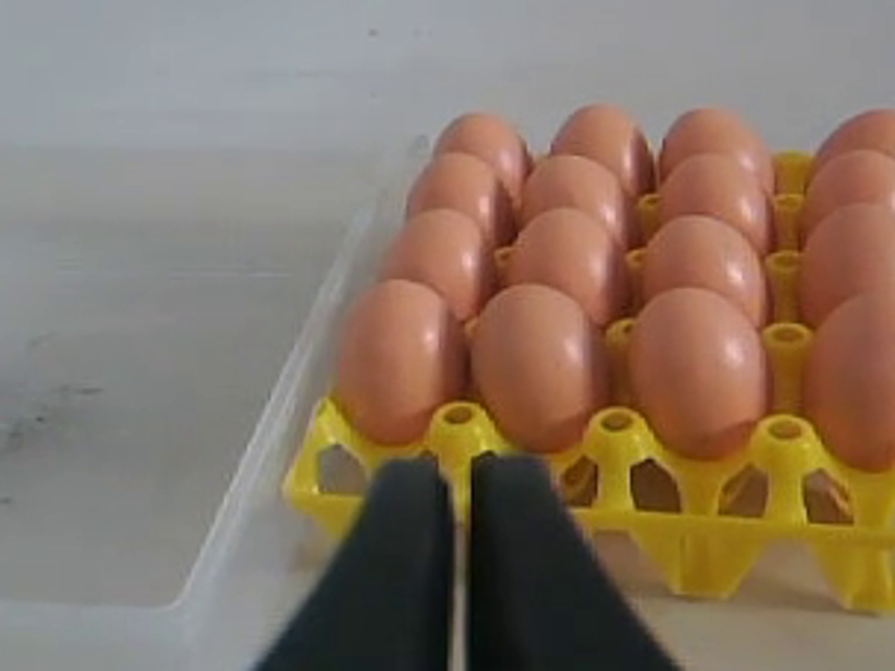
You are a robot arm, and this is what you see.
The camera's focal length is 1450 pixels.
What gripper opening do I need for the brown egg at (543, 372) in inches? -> approx. 1.5 inches
